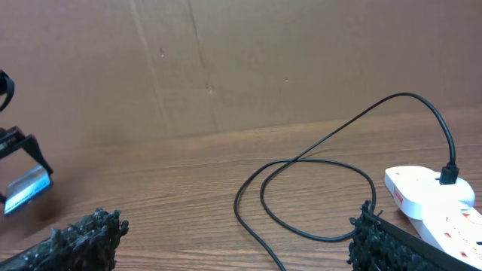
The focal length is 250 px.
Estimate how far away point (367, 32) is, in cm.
52.0
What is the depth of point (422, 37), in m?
0.508
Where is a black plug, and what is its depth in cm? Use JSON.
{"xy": [449, 174], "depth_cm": 26.2}
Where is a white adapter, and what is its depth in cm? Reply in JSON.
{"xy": [435, 204], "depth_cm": 26.0}
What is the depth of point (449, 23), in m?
0.492
